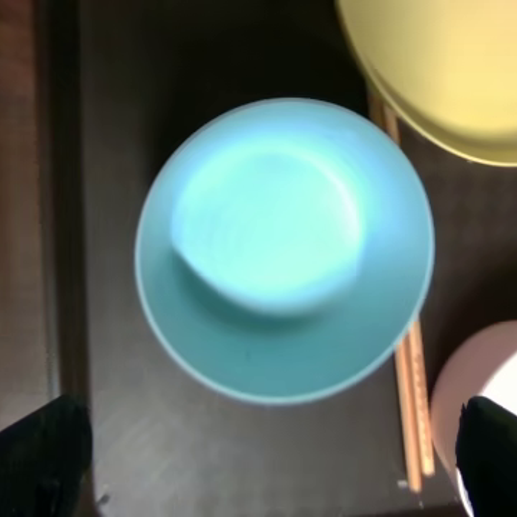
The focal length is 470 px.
To fit around the light blue bowl, the fingers should spread 12cm.
From the viewpoint of this photo, the light blue bowl is 22cm away.
